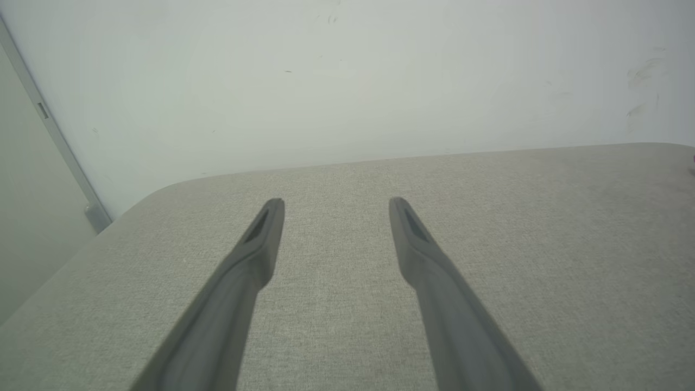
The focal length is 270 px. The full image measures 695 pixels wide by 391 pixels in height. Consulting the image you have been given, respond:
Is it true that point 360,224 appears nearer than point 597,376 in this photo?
No

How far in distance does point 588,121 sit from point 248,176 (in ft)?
2.71

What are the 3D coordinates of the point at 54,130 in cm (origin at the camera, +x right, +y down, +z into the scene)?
(-76.2, -14.9, 64.4)

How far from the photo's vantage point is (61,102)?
622 mm

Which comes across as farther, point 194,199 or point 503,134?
point 503,134

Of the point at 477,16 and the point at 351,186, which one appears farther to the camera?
the point at 477,16

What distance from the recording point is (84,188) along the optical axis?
72.8 centimetres

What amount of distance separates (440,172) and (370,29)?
34.8cm

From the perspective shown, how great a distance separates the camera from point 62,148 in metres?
0.67

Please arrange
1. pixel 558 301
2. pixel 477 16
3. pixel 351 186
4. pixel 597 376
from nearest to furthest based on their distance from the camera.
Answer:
1. pixel 597 376
2. pixel 558 301
3. pixel 351 186
4. pixel 477 16

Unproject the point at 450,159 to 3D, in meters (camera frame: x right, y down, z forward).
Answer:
(0.187, -0.049, 0.479)

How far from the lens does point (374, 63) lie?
1.916 feet

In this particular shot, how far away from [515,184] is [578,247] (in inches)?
5.14

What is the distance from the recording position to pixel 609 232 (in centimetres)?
27.7

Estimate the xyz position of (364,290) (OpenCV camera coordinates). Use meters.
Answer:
(0.016, 0.096, 0.245)

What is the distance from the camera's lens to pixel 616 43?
0.56 metres

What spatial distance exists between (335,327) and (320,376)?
0.123 feet

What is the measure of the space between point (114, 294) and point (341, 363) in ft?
0.83

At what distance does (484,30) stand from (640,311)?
1.846ft

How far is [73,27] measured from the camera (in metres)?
0.54

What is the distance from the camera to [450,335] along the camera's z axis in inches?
2.38

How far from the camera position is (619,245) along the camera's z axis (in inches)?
10.27

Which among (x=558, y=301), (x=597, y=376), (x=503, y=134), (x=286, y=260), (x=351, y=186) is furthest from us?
(x=503, y=134)
